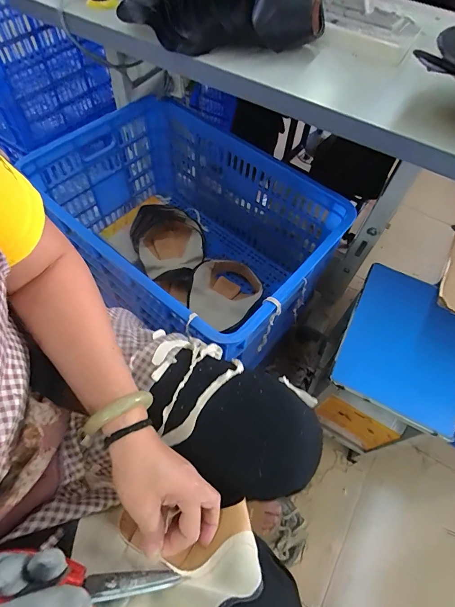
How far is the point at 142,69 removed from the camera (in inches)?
37.85

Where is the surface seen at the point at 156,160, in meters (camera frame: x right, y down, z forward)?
(-0.205, -0.411, 0.978)

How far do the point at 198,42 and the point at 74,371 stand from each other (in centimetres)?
59.3

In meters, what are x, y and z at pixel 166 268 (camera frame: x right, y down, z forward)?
(-0.161, -0.092, 0.895)

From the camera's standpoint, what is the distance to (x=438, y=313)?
0.759m

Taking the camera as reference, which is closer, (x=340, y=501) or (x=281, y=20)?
(x=281, y=20)

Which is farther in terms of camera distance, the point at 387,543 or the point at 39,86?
the point at 39,86

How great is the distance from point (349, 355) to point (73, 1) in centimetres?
104.2

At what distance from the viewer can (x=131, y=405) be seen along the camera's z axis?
0.311 meters

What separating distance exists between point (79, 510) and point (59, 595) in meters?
0.104

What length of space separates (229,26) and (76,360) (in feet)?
1.918

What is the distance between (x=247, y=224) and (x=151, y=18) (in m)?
0.479

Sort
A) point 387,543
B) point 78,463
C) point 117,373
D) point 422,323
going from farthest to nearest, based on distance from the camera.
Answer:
point 387,543 → point 422,323 → point 78,463 → point 117,373

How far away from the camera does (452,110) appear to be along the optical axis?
1.815 feet

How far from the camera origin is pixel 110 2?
2.275ft

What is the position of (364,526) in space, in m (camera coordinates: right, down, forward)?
(0.364, 0.594, 0.905)

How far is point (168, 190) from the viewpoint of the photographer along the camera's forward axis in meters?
1.046

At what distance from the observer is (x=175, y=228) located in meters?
0.913

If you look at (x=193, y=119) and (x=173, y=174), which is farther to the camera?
(x=173, y=174)

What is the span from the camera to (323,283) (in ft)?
3.375

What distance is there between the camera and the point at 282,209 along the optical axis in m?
0.803

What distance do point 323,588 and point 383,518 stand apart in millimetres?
239

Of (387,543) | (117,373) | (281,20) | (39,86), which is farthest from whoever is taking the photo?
(39,86)
